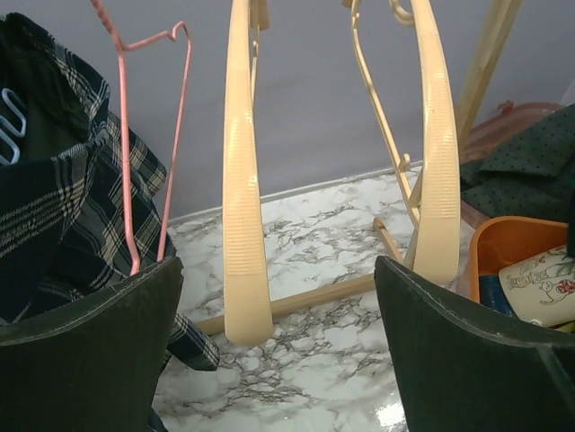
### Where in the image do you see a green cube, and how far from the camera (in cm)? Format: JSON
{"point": null, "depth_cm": null}

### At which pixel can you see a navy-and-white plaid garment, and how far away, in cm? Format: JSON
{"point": [54, 207], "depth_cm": 22}

